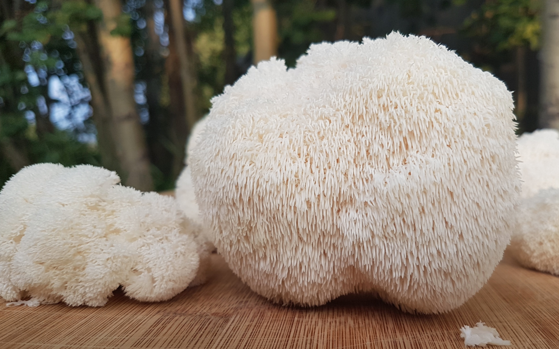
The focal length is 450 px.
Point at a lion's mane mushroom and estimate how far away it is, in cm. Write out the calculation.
Position in the image: (361, 174)
Edges: (193, 178), (517, 171)
Size in the image = √((517 - 193)² + (178 - 171)²) = 324 px
Physical size ≈ 15.0 cm
Distance = focal length · physical size / size in the image = 450 · 15.0 / 324 = 20.8 cm
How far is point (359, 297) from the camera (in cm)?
23.9
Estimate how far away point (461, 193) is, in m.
0.20
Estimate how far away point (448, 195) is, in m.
0.20
